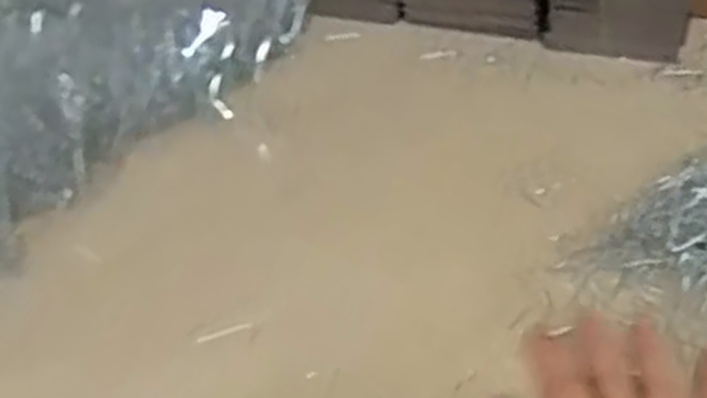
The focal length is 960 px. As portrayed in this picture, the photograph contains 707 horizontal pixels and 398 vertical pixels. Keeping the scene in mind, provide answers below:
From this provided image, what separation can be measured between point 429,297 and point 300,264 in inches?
2.97

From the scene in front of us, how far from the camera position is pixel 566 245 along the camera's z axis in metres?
0.532

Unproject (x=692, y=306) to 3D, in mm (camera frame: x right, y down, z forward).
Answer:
(179, 57, 486)

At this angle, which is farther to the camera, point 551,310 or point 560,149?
point 560,149

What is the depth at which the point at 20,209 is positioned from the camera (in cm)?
56.6

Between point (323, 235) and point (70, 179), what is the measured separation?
0.484 feet

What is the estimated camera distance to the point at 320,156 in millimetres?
613

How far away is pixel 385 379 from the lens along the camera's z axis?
47.1cm

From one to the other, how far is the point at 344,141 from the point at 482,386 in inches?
8.48

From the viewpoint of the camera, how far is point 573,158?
0.590 m

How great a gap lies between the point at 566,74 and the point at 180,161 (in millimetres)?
265

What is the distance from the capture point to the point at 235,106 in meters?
0.649

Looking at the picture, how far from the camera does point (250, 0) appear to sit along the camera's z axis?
26.53 inches

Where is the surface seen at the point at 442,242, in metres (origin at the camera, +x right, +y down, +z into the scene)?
(0.051, 0.025, 0.545)

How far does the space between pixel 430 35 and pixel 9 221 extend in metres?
0.313

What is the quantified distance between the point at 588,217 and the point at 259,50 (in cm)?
26.1

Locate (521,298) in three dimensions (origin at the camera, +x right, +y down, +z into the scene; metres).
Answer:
(0.090, 0.053, 0.506)

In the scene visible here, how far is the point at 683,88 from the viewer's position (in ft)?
2.117

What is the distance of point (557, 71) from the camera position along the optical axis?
26.40 inches
